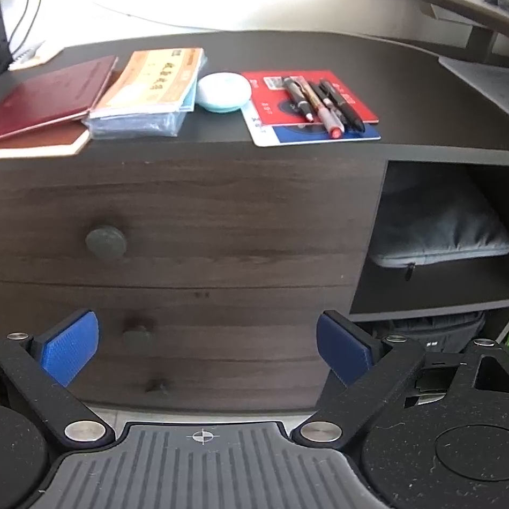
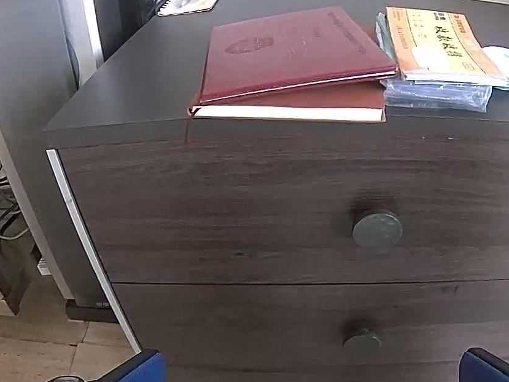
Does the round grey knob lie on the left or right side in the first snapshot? left
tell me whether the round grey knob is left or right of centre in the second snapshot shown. right
